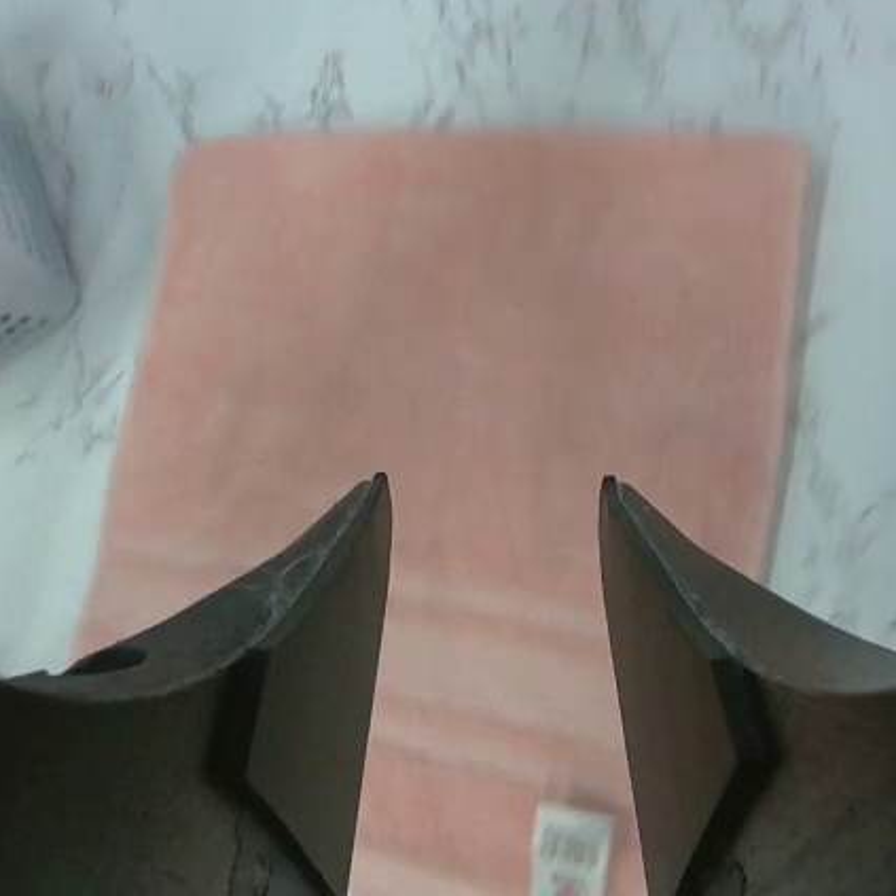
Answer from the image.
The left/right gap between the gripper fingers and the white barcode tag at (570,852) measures 3.1 cm to the right.
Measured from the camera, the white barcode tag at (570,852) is 34.6 cm away.
